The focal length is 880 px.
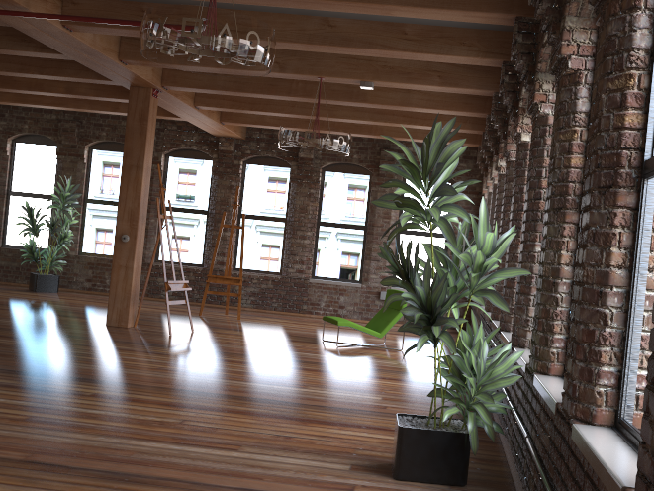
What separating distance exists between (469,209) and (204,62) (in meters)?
10.4

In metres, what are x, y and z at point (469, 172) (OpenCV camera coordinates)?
(2.55, -1.30, 15.55)

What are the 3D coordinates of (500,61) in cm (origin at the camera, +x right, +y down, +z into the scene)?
(158, -168, 795)

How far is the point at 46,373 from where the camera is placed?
743cm

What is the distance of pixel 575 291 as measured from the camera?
12.1ft

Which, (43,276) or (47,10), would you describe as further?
(43,276)

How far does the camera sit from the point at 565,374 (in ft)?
12.1

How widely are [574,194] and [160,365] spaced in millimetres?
4896

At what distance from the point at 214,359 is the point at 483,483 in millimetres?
4636

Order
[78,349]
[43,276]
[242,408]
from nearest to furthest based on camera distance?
1. [242,408]
2. [78,349]
3. [43,276]

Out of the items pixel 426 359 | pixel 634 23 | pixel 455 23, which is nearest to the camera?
pixel 634 23

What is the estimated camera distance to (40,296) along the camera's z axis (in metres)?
14.8

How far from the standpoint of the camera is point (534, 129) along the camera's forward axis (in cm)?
641

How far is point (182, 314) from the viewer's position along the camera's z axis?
1402 centimetres

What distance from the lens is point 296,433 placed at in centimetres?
597

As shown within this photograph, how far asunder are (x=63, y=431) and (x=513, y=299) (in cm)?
403

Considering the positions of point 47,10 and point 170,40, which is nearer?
point 170,40

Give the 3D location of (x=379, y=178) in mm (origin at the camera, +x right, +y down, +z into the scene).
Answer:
(948, -1203, 15770)

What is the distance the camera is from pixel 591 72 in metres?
4.81

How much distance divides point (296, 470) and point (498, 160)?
6.52 m

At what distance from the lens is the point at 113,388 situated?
703cm

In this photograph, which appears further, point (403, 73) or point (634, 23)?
point (403, 73)

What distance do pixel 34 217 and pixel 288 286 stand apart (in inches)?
182
